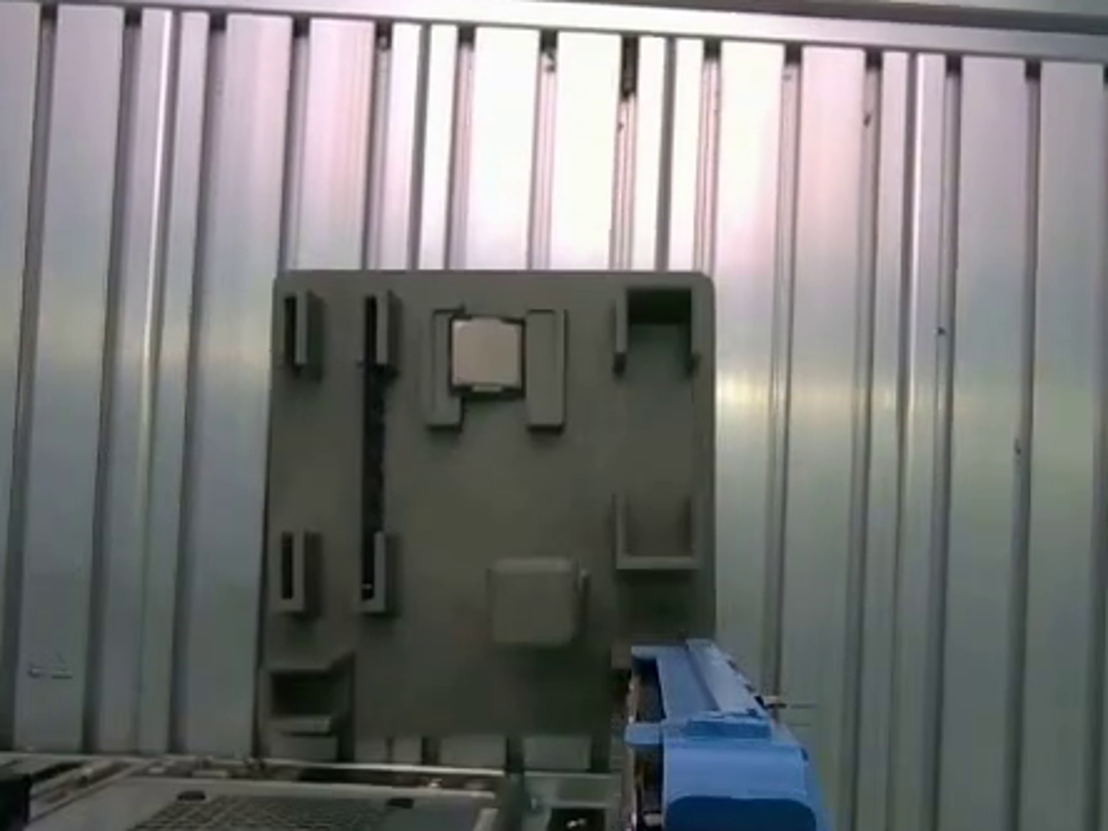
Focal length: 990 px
(1) Looking at this photo, what's the depth of the grey tray (millimeters)? Leave out the unit.
Solution: 463
(2) need width of the grey tray
Answer in millimeters. Leave out the unit.
Solution: 208
